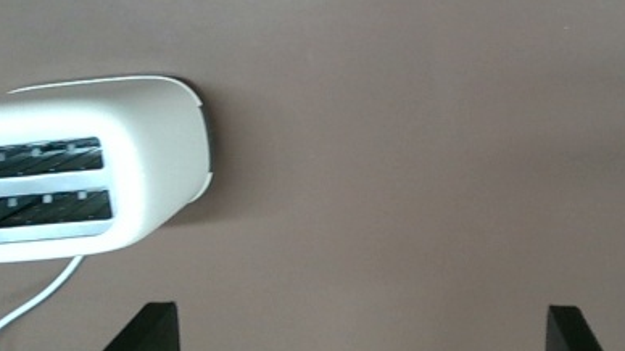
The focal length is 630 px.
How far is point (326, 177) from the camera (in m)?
0.646
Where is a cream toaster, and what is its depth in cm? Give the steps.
Location: (42, 174)
Edges: (30, 99), (62, 259)
Size in pixels = √((62 − 30)² + (259 − 99)²) = 163 px
Actual size ≈ 13.3 cm
Depth = focal length × actual size / size in pixels = 630 × 13.3 / 163 = 51.4 cm
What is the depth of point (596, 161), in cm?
63.6
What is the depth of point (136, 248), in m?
0.665
